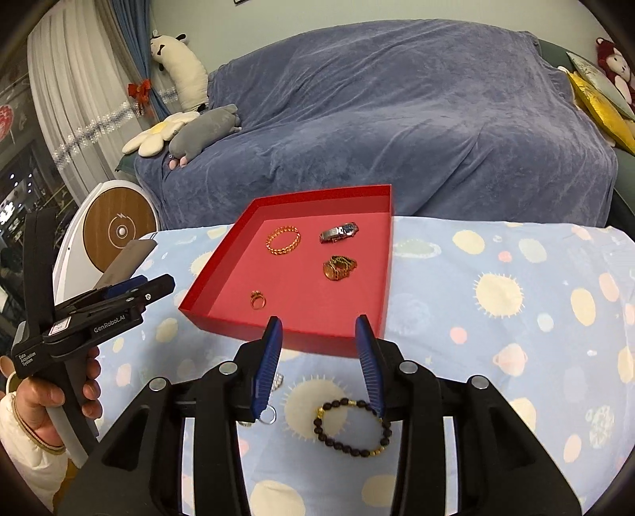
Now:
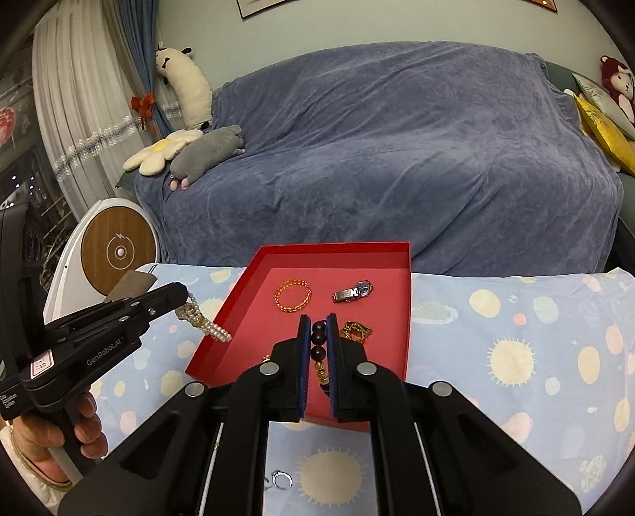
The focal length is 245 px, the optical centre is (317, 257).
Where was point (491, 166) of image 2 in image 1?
[480, 132]
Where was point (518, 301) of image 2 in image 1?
[503, 241]
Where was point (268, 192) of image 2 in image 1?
[264, 163]
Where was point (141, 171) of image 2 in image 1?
[140, 153]
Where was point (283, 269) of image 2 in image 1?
[274, 219]
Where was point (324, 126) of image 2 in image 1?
[318, 101]
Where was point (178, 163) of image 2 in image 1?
[176, 143]
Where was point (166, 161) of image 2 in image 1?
[164, 142]
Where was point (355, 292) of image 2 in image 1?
[341, 230]
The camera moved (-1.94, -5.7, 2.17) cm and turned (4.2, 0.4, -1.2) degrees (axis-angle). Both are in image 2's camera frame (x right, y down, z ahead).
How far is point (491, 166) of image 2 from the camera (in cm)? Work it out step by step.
Match in image 1: (480, 132)
Lens distortion: too large to triangulate
Depth ≈ 56.4 cm
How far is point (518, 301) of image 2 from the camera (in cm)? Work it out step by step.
Match in image 1: (503, 241)
Lens distortion: too large to triangulate
Depth ≈ 24.5 cm
